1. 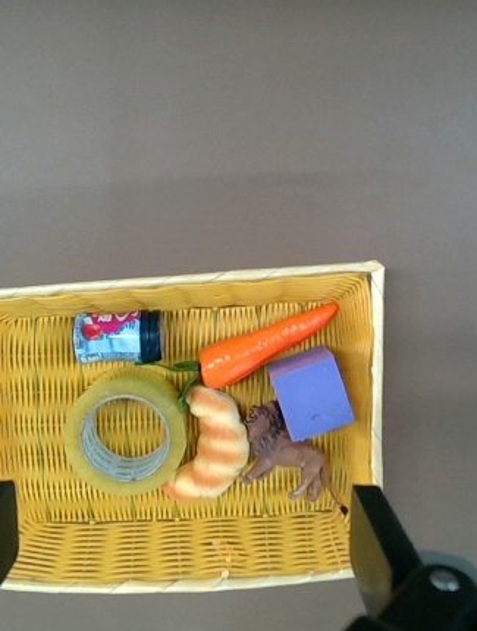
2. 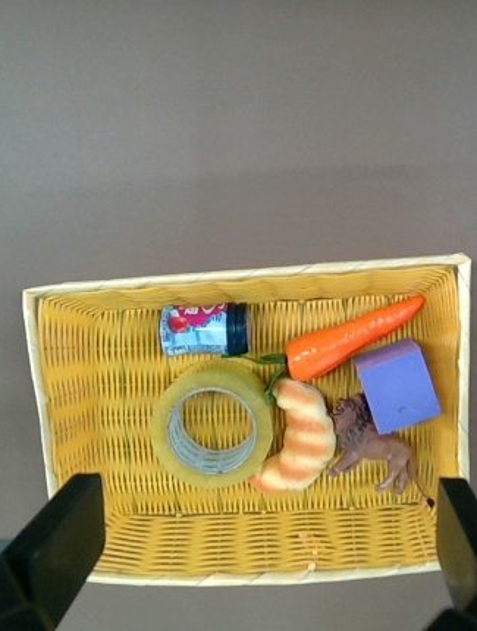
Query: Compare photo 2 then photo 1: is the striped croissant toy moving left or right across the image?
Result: Left
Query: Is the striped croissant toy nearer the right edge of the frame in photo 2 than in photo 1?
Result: Yes
